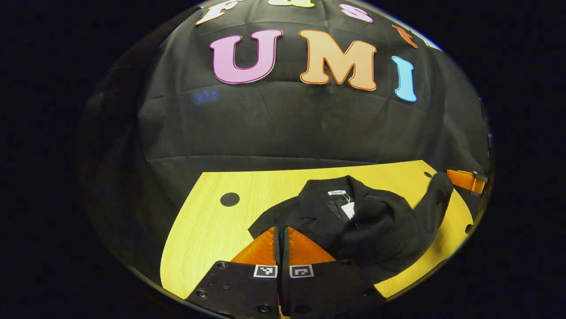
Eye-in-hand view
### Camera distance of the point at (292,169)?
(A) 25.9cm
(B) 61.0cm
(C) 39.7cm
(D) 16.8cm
B

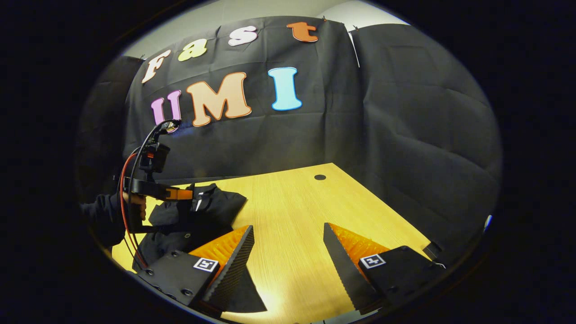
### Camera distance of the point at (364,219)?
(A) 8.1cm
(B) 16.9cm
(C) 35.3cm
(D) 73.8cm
C

